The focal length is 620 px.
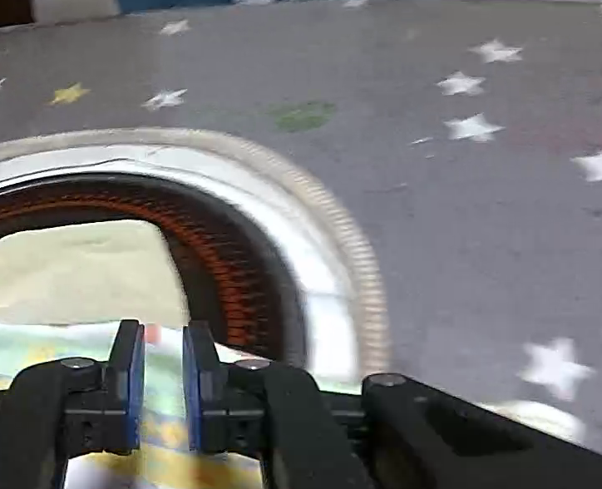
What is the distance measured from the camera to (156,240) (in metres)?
0.246

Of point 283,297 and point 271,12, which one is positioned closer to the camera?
point 283,297

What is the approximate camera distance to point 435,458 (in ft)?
0.239

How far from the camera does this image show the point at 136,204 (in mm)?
283

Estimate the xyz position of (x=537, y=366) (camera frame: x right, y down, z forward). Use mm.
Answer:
(80, 41, 194)

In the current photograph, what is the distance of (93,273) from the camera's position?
0.780 ft

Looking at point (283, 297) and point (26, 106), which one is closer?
point (283, 297)

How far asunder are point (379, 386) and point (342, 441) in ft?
0.067

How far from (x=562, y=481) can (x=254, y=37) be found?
15.04 inches

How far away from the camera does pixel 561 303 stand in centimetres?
21.2

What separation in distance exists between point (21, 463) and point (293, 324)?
0.530 ft

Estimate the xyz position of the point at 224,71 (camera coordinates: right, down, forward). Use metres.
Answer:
(-0.045, -0.106, 0.368)

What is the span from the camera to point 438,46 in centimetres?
36.7

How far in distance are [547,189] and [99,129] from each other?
240 mm

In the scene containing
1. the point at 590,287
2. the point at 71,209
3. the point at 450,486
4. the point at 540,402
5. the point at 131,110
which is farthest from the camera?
the point at 131,110

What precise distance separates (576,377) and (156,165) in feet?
0.716

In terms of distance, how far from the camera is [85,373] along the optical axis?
0.322ft

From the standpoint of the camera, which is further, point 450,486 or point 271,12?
point 271,12

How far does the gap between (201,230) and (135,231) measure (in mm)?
30

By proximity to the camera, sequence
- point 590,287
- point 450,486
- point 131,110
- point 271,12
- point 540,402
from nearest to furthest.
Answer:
point 450,486 → point 540,402 → point 590,287 → point 131,110 → point 271,12

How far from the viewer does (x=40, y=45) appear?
44.4 centimetres

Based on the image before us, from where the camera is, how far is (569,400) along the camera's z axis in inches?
7.18

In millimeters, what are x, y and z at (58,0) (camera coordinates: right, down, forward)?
(-461, -478, 1075)
